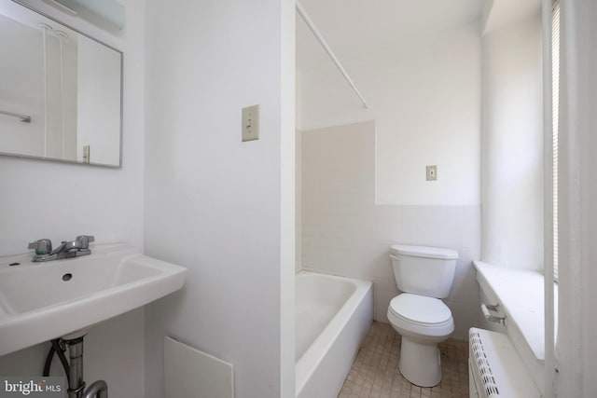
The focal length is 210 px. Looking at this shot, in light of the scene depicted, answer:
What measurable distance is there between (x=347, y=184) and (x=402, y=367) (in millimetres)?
1386

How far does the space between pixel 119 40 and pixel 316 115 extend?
1.53 m

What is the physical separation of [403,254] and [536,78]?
139 cm

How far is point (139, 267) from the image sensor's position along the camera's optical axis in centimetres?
85

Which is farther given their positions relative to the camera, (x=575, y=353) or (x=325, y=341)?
(x=325, y=341)

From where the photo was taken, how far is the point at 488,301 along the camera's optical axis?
1.36m

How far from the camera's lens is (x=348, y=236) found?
200 centimetres

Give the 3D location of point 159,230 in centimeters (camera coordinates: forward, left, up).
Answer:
(104, 68, -15)

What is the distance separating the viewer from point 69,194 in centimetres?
90

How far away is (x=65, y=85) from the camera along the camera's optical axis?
877 millimetres

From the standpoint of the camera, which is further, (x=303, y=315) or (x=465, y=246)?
(x=303, y=315)

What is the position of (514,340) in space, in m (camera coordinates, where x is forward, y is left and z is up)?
(0.89, -0.90, -0.59)

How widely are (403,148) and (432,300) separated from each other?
1.16 m

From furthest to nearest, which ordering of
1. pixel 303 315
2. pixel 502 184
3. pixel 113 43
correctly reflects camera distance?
pixel 303 315, pixel 502 184, pixel 113 43

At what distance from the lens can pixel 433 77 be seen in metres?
1.70

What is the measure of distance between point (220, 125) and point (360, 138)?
1.44 m

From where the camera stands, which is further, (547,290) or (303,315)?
(303,315)

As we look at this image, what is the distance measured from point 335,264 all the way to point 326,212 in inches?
20.0

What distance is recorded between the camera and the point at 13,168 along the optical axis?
0.77 m

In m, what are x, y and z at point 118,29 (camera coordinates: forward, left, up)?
(1.01, 0.85, 0.80)

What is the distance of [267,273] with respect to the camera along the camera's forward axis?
708mm

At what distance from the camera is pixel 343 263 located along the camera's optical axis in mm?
2021

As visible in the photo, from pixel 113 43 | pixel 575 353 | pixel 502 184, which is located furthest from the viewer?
pixel 502 184
